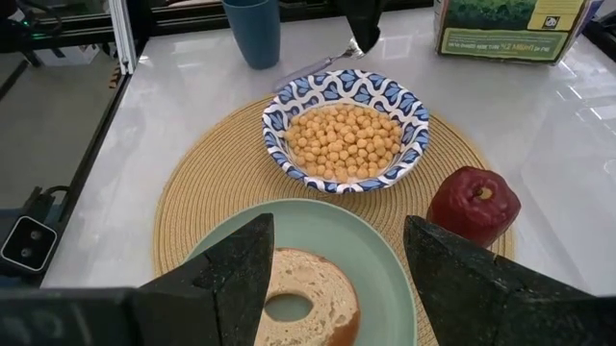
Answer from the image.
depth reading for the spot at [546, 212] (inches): 12.0
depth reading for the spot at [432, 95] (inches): 16.5
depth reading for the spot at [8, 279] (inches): 11.6
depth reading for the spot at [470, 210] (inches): 9.1
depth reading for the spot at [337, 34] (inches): 20.7
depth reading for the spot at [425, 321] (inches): 9.9
